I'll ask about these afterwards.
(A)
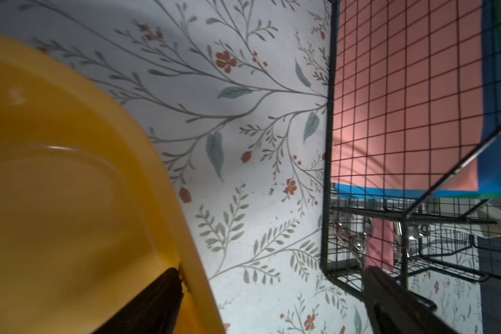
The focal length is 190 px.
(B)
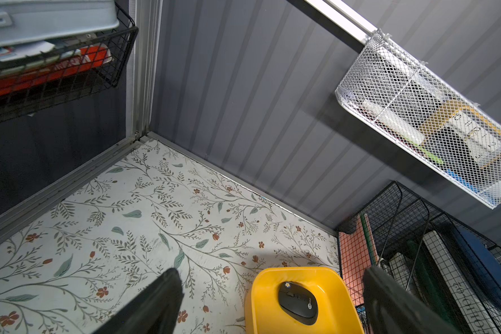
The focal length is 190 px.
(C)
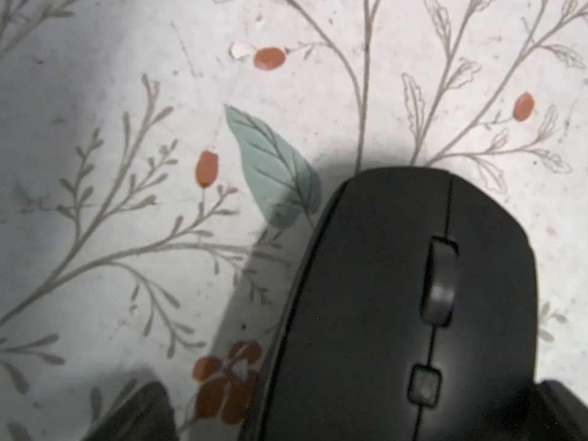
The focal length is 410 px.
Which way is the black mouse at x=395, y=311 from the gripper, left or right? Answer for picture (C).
Looks like right.
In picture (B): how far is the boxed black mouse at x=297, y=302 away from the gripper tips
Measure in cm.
The boxed black mouse at x=297, y=302 is 37.6 cm away.
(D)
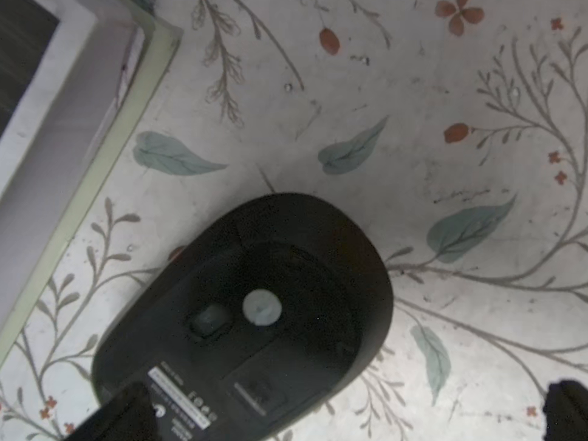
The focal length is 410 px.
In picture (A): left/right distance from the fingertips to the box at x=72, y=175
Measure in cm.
10.1 cm left.
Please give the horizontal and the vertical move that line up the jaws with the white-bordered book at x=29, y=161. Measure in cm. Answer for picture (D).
Shift 7.8 cm left and 4.4 cm up.
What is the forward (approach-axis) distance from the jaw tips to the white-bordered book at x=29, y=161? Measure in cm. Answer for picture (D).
Something like 2.9 cm.
